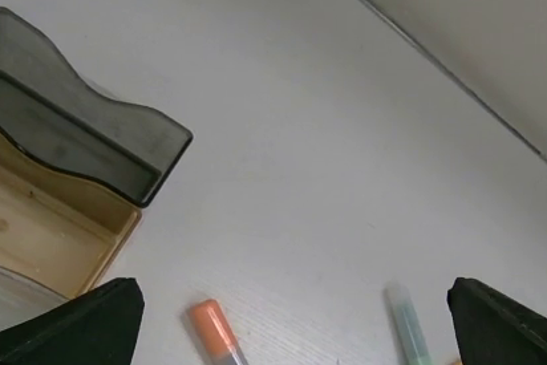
### Find the tan tray and give the pixel.
(21, 190)

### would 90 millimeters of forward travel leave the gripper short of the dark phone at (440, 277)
I can't see the dark phone here.

